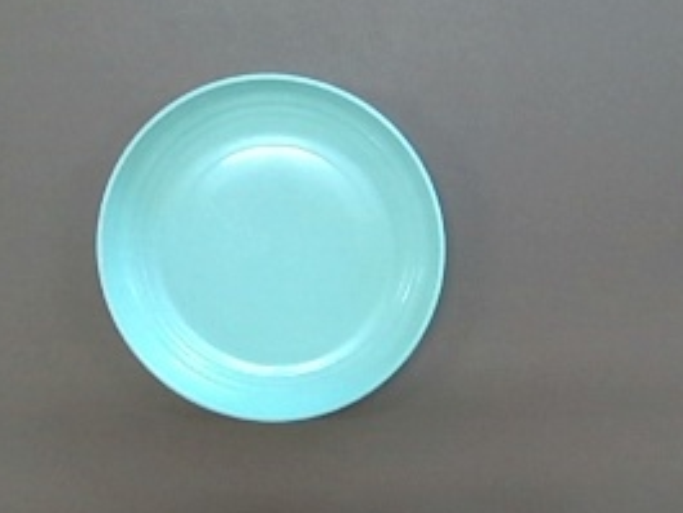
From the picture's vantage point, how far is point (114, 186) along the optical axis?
56.9 centimetres

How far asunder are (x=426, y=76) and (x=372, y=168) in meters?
0.062

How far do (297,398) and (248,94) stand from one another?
17.6 cm

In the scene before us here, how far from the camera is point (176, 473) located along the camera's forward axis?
608 millimetres

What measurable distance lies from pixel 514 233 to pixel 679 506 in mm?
198

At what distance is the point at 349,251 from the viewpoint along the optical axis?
0.588 m

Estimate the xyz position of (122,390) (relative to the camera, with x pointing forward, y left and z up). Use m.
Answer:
(0.604, 0.133, -0.082)

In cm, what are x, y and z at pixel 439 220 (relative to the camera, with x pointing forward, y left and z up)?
(56.2, -5.5, 1.9)

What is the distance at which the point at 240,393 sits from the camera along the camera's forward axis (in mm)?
585

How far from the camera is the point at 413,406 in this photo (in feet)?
1.968

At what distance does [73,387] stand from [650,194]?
36.3 centimetres

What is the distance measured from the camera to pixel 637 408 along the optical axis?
59.6cm

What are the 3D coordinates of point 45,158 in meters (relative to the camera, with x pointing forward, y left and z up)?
(0.593, 0.174, 0.057)

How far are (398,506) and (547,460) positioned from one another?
0.096m

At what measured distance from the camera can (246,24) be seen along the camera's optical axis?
1.910 feet

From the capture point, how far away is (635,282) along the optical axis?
0.589 metres

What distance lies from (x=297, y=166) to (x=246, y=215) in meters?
0.041

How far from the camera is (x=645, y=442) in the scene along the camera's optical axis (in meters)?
0.598
